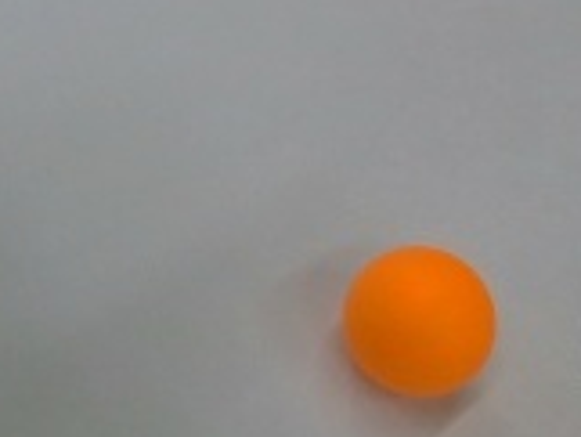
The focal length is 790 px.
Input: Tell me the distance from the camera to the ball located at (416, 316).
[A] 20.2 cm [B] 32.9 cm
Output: [A]
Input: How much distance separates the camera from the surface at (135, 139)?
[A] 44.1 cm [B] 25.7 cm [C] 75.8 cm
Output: [B]
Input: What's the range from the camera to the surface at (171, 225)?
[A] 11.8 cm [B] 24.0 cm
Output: [B]
